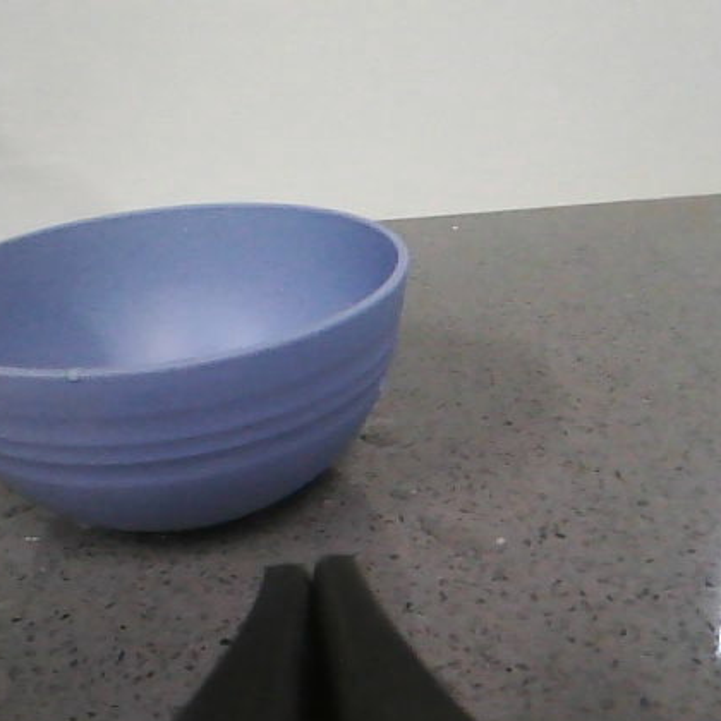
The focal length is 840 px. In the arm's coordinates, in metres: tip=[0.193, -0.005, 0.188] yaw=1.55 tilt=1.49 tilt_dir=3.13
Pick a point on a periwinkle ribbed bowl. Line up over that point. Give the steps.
Periwinkle ribbed bowl: at (160, 368)
Where the gripper would land: below the picture
Offset right in the picture ≈ -0.034 m
Offset up in the picture ≈ 0.080 m
Picture right, in the arm's axes = (cos(yaw), sin(yaw)) = (cos(1.55), sin(1.55)) = (0.021, 1.000)
Picture up, in the arm's axes = (-sin(yaw), cos(yaw)) = (-1.000, 0.021)
Move = offset right × picture right + offset up × picture up = -0.034 × (0.021, 1.000) + 0.080 × (-1.000, 0.021) = (-0.081, -0.032) m
Target = tip + move = (0.193, -0.005) + (-0.081, -0.032) = (0.112, -0.037) m
Distance to move = √((-0.081)² + (-0.032)²) = 0.087 m
Lined up already (within 0.02 m)? 0.087 ≥ 0.02, so no
